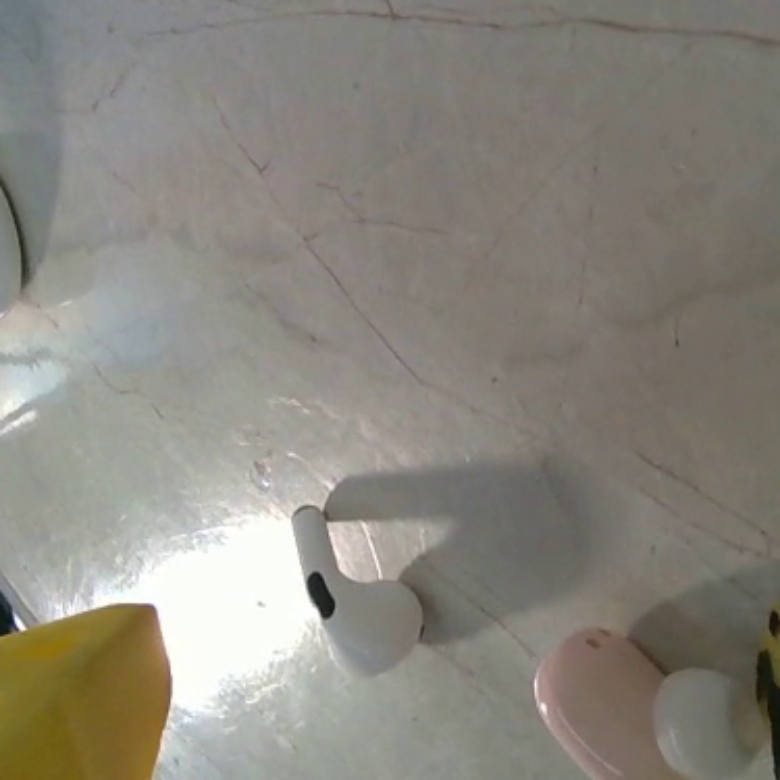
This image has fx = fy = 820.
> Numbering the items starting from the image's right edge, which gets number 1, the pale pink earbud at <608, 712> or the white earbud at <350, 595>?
the pale pink earbud
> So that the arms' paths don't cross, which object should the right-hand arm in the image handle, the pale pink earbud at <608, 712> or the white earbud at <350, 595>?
the pale pink earbud
